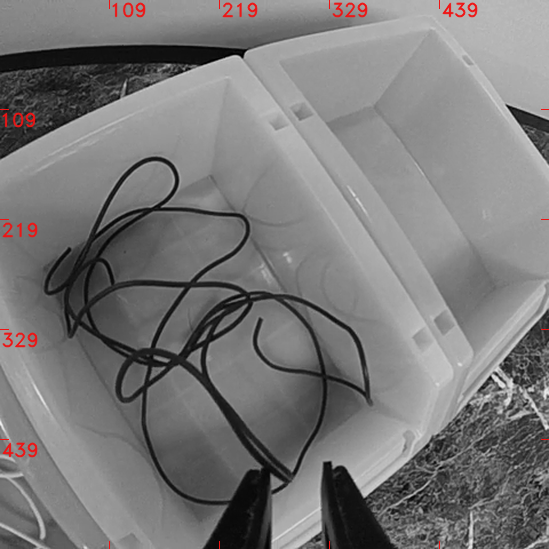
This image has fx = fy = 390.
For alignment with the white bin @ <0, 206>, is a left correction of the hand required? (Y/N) Y.
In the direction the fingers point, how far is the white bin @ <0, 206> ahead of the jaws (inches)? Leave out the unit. 1.7
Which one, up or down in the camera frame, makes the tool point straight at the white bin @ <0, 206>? up
